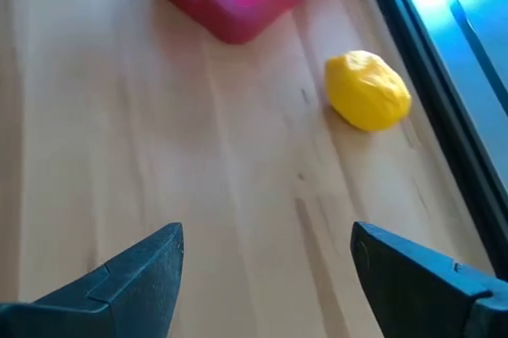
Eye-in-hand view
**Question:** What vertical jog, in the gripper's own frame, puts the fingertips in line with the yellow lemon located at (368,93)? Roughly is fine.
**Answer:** up 3 centimeters

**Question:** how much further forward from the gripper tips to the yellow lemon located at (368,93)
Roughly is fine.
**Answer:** 14 centimeters

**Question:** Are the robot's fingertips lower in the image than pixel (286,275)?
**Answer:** no

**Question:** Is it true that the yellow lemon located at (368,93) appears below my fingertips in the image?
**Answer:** no

